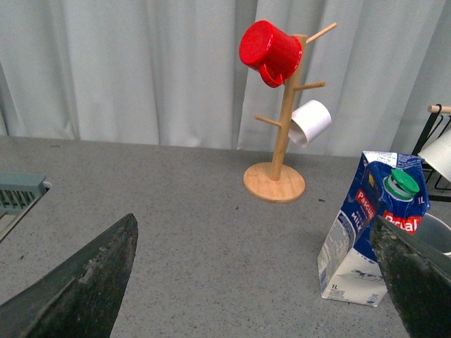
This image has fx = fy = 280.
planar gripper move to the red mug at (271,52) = Right: 5.5 centimetres, up: 1.8 centimetres.
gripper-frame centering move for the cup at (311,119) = Right: 14.7 centimetres, down: 10.3 centimetres.
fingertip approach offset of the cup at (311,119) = 41.2 centimetres.
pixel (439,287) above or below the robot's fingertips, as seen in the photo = Below.
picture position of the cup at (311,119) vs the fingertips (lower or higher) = Higher.
